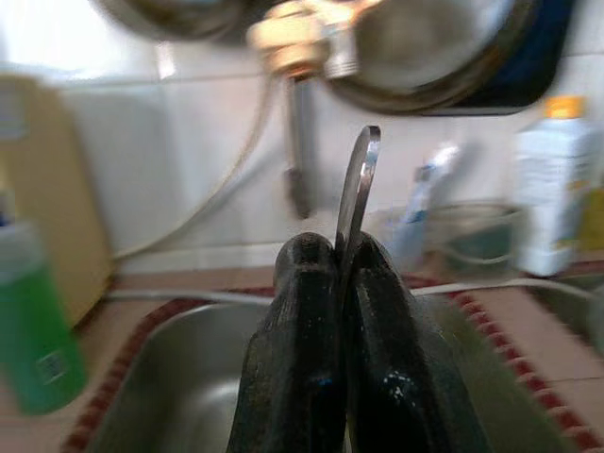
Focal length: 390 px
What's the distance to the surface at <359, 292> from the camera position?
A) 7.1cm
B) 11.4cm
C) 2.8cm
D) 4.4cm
A
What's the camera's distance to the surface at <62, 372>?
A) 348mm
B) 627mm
A
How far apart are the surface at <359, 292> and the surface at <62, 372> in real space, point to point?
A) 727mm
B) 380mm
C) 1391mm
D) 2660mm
B
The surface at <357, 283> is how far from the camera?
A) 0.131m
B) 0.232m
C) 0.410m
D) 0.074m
D
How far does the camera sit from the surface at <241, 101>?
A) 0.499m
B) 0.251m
A
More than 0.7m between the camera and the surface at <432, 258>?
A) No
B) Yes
A
